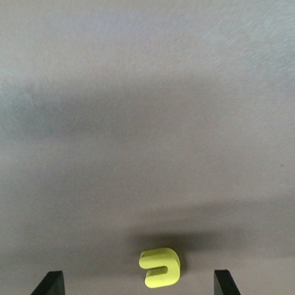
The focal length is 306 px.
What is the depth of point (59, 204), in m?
0.193
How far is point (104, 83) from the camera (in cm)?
16.9
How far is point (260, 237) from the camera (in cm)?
18.8
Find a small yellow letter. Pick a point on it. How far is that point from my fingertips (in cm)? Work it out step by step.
Where the fingertips would meet: at (139, 279), depth ~ 16.4 cm
Small yellow letter: at (160, 267), depth ~ 19.9 cm
Ahead = object depth - fingertip depth = 19.9 - 16.4 = 3.5 cm
Right of the fingertips ~ 1.1 cm
Down from the fingertips ~ 0.5 cm
Straight-line distance = sqrt(ahead**2 + right**2 + down**2) = sqrt(3.5**2 + 1.1**2 + 0.5**2) = 3.7 cm
